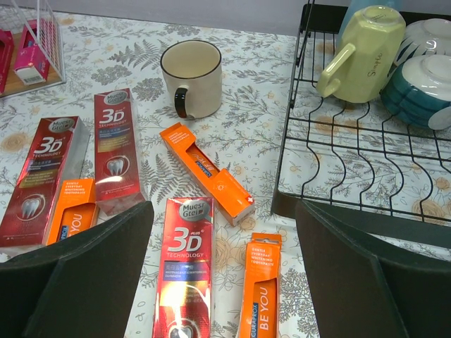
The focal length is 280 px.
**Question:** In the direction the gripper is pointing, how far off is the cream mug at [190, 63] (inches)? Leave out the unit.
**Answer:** 12.7

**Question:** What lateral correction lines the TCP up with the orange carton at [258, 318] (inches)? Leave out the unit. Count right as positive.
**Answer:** 1.4

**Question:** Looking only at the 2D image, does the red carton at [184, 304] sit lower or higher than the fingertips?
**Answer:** Lower

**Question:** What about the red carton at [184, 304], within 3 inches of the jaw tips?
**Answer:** No

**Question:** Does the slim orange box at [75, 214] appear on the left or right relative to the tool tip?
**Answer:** left

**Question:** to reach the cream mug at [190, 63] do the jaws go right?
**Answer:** No

